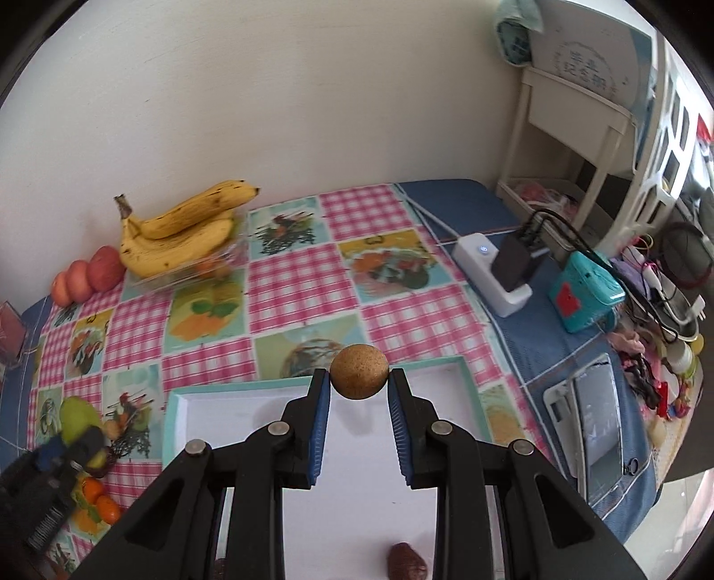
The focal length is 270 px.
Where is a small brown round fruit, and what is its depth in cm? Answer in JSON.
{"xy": [358, 371], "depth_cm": 11.3}
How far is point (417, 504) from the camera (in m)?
0.18
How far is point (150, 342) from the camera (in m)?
0.27
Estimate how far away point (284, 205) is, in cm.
41.7
